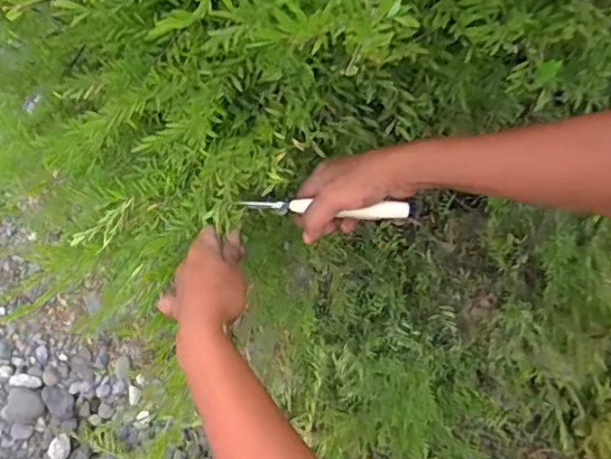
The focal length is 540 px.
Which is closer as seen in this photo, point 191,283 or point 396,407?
point 191,283

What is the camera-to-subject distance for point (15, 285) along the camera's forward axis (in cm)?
108.8

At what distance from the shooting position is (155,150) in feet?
1.704

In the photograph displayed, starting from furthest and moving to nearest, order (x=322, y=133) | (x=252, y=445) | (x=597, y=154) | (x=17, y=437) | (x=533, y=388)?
(x=533, y=388)
(x=17, y=437)
(x=322, y=133)
(x=597, y=154)
(x=252, y=445)

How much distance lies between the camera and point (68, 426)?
1014mm

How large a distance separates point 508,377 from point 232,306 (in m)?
0.866

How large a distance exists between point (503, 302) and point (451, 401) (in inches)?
9.19

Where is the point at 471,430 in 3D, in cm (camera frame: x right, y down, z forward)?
(32.8, 39.9, 109.0)

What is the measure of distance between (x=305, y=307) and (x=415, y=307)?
22.3 centimetres

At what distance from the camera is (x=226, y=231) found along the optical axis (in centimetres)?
47.1

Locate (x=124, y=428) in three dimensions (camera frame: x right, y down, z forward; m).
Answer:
(-0.356, 0.390, 1.024)

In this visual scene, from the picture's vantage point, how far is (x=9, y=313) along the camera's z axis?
3.528ft

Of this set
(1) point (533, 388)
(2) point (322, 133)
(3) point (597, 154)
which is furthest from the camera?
(1) point (533, 388)

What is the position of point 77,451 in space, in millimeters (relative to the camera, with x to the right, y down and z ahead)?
(-440, 427, 1001)

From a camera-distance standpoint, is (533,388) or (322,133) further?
(533,388)

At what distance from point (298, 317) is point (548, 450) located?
549 millimetres

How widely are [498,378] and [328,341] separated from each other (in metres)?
0.357

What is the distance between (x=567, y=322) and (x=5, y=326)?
1.143 metres

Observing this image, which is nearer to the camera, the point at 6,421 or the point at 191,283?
the point at 191,283

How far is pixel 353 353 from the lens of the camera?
102.0 cm

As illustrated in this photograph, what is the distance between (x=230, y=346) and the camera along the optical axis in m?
0.384

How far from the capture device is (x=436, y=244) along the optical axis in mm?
1225

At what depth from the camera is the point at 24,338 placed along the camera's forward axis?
105.8 centimetres
